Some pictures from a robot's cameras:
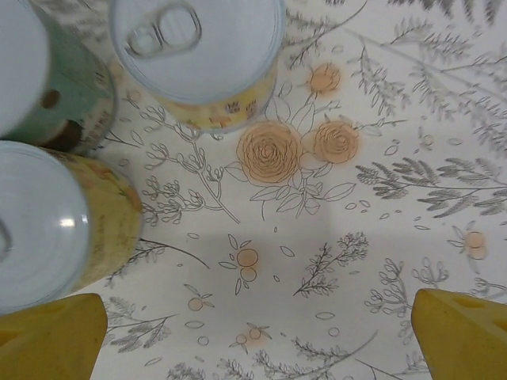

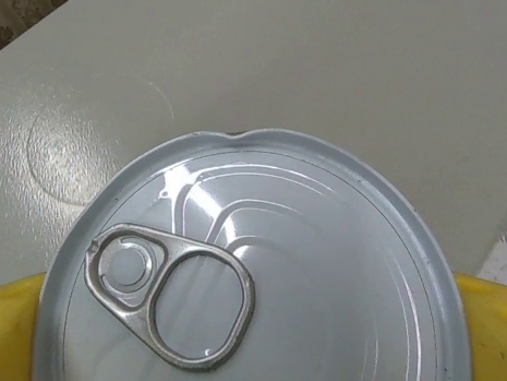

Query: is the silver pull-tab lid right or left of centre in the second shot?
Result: Left.
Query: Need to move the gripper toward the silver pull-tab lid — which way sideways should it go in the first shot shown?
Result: Left.
